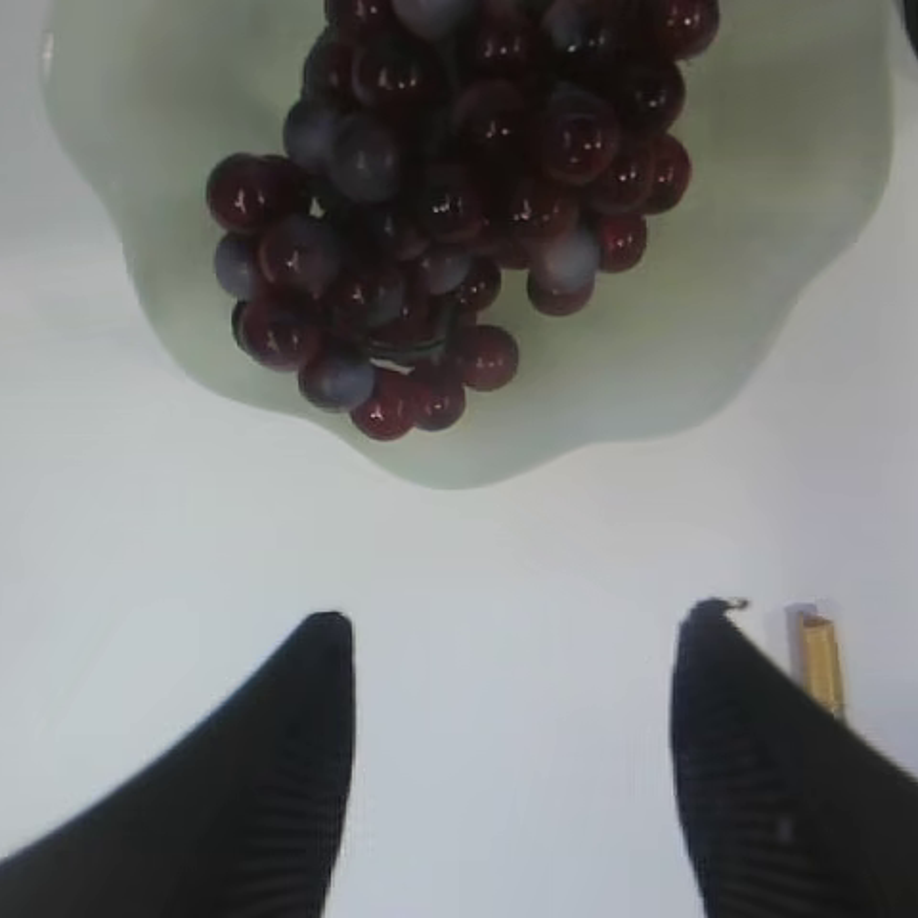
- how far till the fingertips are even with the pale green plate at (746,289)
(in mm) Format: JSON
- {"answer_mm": 162}
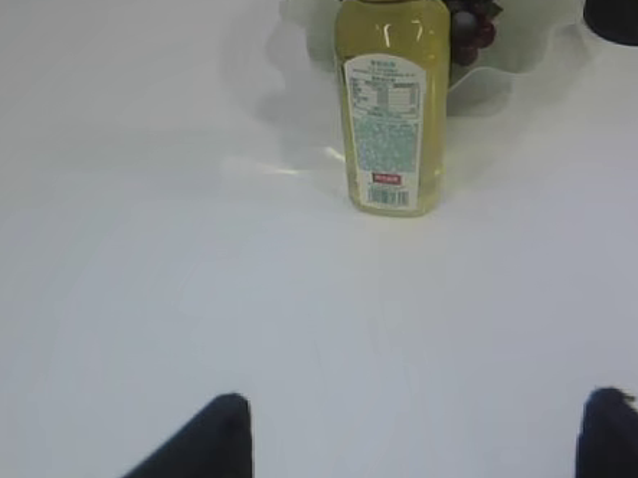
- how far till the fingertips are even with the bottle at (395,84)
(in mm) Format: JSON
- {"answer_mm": 285}
